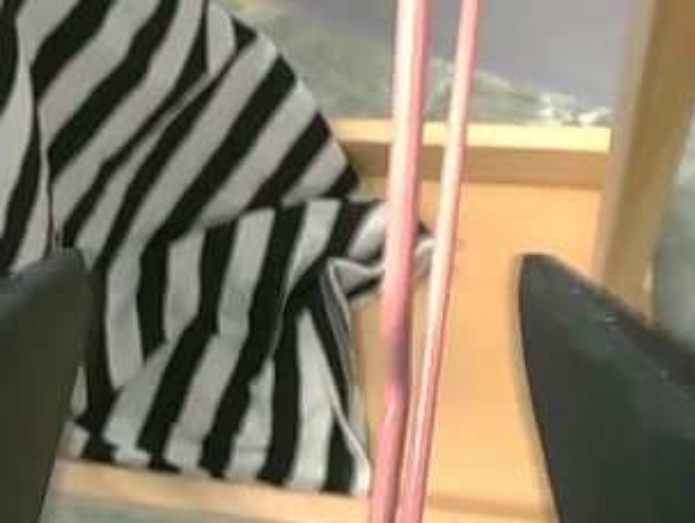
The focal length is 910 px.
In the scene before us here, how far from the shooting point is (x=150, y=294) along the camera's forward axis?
520 millimetres

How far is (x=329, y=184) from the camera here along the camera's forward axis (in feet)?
1.80

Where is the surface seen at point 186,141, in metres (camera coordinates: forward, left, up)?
(0.502, 0.090, 0.068)

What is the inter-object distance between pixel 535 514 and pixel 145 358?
231 millimetres

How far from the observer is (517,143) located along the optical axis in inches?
20.81

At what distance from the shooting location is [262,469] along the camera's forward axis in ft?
1.70

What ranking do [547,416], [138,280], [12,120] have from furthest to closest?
[138,280], [12,120], [547,416]

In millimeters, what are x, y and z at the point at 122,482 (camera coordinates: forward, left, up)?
(489, 119, -116)

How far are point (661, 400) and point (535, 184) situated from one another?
1.594 ft

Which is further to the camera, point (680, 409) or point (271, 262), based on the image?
point (271, 262)

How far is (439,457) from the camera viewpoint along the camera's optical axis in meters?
0.51

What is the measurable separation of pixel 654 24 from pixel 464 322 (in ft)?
1.10

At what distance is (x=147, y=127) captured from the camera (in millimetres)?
461

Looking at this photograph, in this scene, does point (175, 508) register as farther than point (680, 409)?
Yes

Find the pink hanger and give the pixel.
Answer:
(414,189)

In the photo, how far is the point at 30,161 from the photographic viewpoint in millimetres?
361

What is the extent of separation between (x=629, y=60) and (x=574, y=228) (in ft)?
0.97

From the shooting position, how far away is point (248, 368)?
54.0 cm
